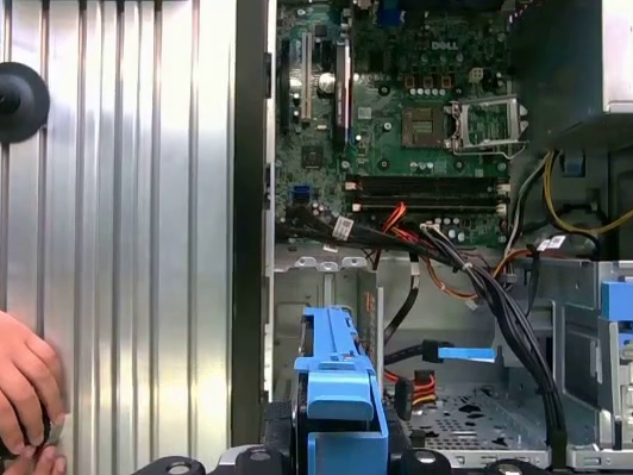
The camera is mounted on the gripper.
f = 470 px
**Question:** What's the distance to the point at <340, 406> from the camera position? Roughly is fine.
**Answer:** About 12 centimetres

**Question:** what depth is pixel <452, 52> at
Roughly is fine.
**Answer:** About 48 centimetres

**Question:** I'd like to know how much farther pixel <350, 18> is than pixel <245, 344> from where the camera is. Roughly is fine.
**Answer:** About 10 centimetres

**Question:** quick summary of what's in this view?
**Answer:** A blue gripper is over an open desktop computer with its green motherboard and cabling exposed, and a person's hand is at the left edge.

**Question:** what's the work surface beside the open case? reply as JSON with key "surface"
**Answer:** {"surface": "ribbed silver metal, like aluminum extrusion"}

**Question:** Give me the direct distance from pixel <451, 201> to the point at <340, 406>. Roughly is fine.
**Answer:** About 37 centimetres

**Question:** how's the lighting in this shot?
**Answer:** It's bright enough to see the scene, with some glare on the shiny metal at the left.

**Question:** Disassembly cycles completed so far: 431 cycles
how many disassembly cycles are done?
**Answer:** 431 cycles are done so far.

